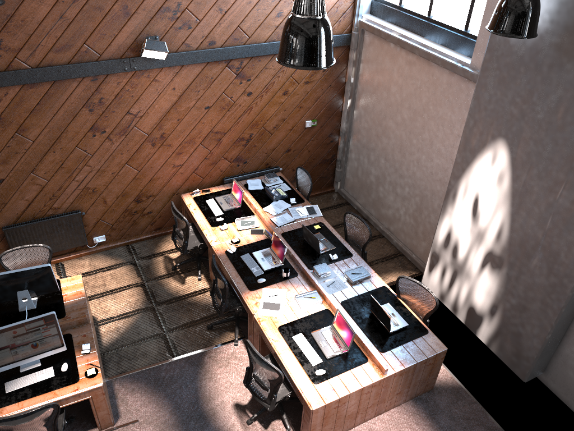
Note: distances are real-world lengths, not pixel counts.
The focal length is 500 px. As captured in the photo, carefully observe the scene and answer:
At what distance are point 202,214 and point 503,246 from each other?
4.09 meters

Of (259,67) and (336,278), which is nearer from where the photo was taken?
(336,278)

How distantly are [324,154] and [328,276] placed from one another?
309 cm

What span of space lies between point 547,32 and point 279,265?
3.87 meters

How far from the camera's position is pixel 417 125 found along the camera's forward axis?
7.01 m

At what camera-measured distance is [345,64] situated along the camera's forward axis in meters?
7.96

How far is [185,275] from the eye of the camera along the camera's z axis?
7312 millimetres

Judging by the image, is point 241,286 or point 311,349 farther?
point 241,286

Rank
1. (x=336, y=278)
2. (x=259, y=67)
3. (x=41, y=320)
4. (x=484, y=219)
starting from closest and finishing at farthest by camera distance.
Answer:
(x=41, y=320)
(x=484, y=219)
(x=336, y=278)
(x=259, y=67)

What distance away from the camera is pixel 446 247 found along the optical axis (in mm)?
6575

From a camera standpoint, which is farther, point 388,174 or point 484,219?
point 388,174

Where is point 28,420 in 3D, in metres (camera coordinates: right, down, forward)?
(-2.24, 1.78, 4.32)

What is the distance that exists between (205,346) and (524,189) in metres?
4.17

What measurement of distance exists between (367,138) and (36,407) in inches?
234

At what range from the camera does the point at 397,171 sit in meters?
7.67

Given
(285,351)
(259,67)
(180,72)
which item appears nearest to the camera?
(285,351)

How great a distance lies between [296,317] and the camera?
5761 millimetres

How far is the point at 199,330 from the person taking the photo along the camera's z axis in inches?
256

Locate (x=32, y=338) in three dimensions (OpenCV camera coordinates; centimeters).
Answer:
(-252, 122, 491)

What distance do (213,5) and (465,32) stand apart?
127 inches

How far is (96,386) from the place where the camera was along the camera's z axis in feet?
16.1

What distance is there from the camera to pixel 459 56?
615 centimetres

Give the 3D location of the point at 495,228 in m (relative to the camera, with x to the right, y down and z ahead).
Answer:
(2.41, 0.15, 5.75)
